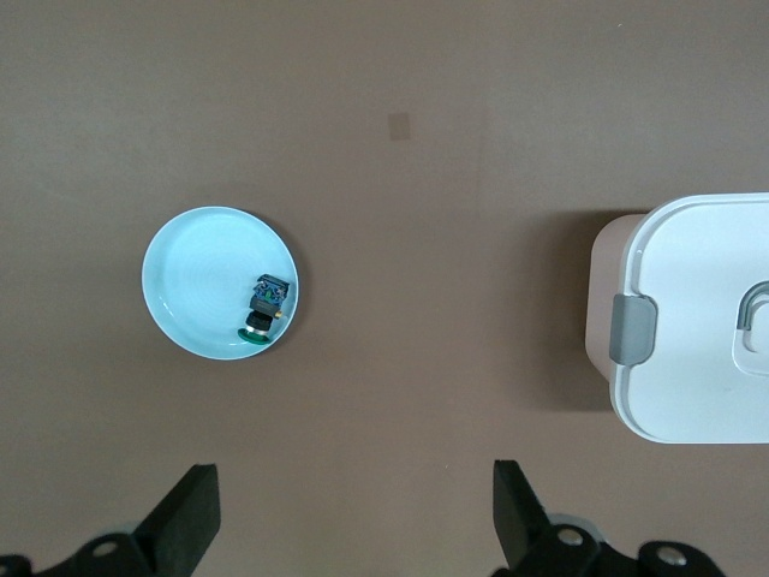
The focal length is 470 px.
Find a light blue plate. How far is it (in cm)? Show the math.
Pixel: (192, 277)
Edge pixels: (142, 283), (298, 283)
Size in the image = 298 − 142 = 156 px
True size ≈ 18.5 cm
Distance from the camera = focal length × true size ÷ size in the image = 470 × 18.5 ÷ 156 = 55.7 cm
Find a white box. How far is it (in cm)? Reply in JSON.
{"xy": [703, 325], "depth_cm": 41.5}
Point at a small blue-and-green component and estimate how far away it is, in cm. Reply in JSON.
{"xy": [264, 308], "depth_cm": 54.1}
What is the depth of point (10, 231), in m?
0.554
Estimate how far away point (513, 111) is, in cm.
52.5
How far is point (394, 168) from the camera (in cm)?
53.8
